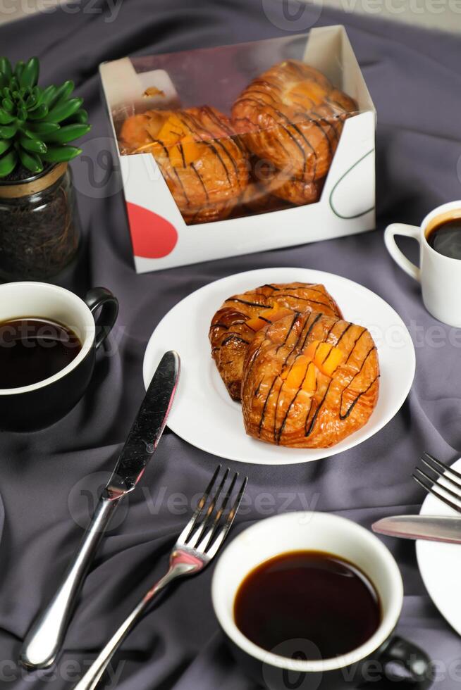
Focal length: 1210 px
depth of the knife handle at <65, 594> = 0.662 meters
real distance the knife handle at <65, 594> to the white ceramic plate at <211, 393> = 0.161 meters
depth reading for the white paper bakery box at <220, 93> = 0.883 meters
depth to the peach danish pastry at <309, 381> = 0.702 meters
